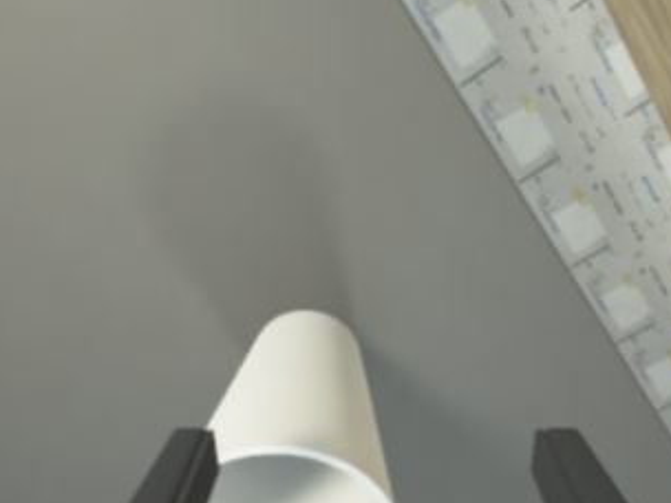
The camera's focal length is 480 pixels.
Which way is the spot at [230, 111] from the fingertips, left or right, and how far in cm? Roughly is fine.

left 7

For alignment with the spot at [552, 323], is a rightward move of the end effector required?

Yep

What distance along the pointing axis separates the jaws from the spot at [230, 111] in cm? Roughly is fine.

13

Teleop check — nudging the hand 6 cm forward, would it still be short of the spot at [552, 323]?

Yep

